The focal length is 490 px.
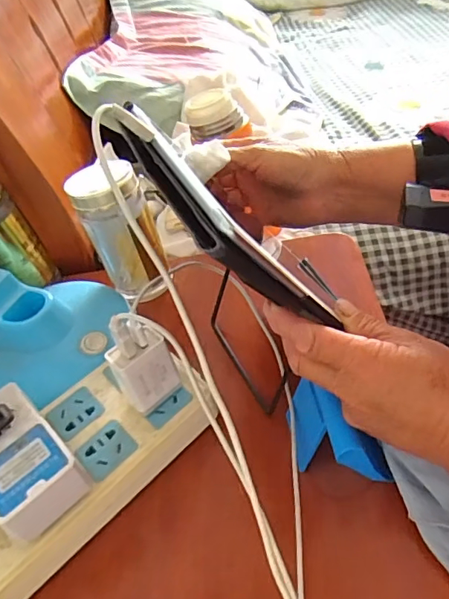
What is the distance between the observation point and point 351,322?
1.021ft

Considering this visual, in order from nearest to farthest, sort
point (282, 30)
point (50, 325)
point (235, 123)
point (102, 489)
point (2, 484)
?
1. point (2, 484)
2. point (102, 489)
3. point (50, 325)
4. point (235, 123)
5. point (282, 30)

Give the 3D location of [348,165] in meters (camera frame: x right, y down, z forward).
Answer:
(0.097, -0.106, 0.364)

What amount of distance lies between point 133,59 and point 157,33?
0.124 metres

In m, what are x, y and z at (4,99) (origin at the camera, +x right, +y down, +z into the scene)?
(-0.205, -0.193, 0.482)

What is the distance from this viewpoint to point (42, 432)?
0.350 meters

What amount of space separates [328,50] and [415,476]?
95.1 cm

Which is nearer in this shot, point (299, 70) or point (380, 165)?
point (380, 165)

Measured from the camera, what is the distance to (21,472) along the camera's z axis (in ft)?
1.099

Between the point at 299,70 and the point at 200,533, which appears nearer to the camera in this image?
the point at 200,533

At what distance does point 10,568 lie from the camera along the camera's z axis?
1.132 feet

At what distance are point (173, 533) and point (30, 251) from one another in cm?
30.6

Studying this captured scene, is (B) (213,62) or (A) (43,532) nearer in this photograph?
(A) (43,532)

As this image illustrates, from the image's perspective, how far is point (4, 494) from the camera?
327 millimetres

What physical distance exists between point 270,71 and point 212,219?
80.4 centimetres

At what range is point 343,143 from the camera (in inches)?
28.90

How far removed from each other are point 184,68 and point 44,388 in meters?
0.531

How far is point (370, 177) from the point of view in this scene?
36.1 centimetres

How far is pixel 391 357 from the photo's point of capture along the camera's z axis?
280 millimetres

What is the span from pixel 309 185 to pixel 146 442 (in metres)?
0.224

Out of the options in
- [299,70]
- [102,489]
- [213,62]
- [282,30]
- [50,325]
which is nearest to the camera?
[102,489]

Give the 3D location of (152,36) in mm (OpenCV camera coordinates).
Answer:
(-129, -475, 859)

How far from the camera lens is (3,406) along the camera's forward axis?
35.4 centimetres
